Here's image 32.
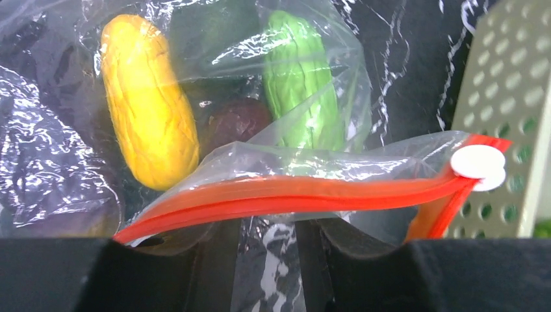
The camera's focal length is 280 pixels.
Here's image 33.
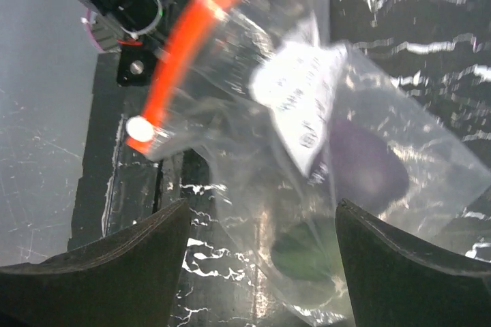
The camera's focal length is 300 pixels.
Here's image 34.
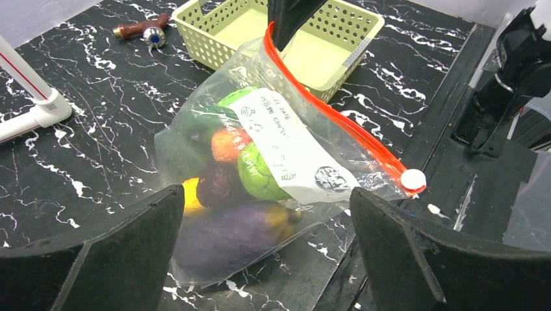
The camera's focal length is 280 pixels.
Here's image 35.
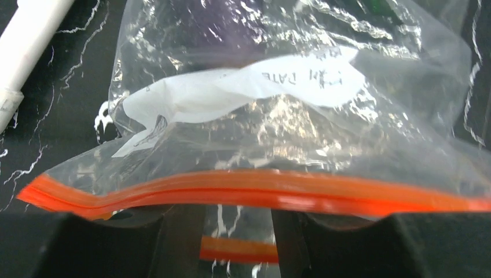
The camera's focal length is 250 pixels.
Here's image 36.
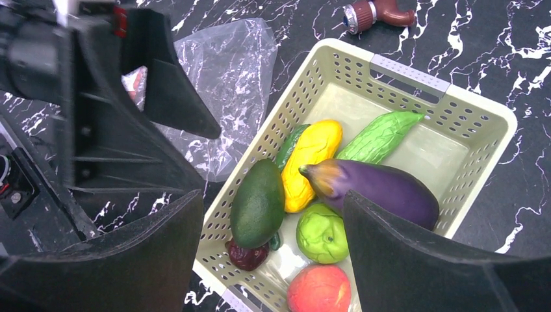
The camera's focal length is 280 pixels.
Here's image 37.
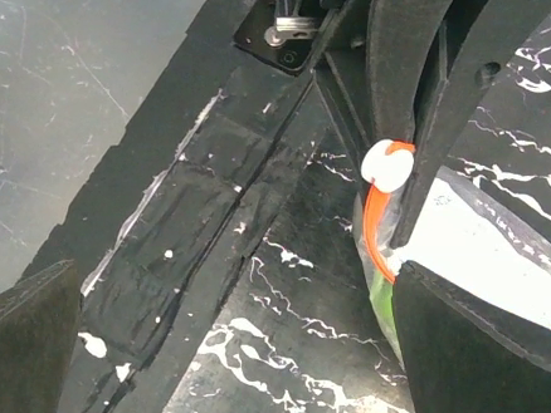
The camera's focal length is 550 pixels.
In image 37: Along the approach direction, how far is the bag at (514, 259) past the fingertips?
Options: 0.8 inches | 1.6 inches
1.6 inches

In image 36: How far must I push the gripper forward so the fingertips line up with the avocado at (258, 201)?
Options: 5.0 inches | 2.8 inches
2.8 inches

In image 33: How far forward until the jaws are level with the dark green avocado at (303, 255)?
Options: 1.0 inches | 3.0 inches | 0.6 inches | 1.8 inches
1.8 inches

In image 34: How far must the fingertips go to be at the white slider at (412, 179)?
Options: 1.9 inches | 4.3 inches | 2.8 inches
4.3 inches

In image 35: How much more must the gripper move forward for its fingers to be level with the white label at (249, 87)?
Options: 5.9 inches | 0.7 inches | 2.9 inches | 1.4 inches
2.9 inches

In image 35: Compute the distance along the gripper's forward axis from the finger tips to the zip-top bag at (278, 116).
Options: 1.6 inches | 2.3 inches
2.3 inches

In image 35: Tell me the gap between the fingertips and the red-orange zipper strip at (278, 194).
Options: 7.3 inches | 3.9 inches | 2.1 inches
2.1 inches

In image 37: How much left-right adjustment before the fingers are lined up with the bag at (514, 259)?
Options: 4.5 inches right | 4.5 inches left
4.5 inches right

